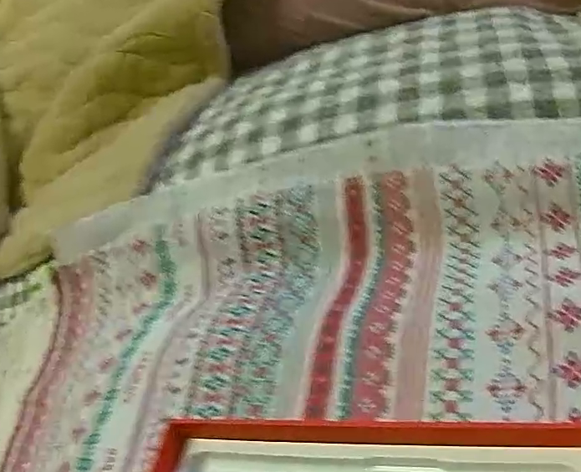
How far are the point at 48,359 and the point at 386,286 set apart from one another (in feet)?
1.077

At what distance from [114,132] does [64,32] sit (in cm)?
23.4

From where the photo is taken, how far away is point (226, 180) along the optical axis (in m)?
0.386

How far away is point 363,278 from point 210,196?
140 mm

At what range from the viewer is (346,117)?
377 mm

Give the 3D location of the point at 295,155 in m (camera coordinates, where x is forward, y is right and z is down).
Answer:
(0.368, 0.002, -0.058)

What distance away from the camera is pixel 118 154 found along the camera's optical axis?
0.511 meters

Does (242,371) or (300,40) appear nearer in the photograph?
(242,371)

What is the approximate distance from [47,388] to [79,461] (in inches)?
5.24

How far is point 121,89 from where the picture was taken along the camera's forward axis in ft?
1.877

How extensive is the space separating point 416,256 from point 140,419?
7.71 inches

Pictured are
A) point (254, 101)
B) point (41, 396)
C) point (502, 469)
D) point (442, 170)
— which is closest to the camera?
point (502, 469)

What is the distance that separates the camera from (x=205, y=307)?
13.89 inches

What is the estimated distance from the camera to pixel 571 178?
26.9 cm

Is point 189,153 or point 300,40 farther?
point 300,40

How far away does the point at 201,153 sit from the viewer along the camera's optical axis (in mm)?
445

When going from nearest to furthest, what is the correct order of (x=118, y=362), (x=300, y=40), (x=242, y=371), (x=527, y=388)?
(x=527, y=388), (x=242, y=371), (x=118, y=362), (x=300, y=40)

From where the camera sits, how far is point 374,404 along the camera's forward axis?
23.2 centimetres

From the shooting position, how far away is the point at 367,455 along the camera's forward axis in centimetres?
17.3

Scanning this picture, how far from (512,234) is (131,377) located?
10.13 inches

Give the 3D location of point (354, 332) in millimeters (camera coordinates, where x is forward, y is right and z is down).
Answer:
(266, 34, 51)

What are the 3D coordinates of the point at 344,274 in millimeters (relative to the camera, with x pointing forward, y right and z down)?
(323, 34, 24)

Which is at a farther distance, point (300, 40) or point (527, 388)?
point (300, 40)
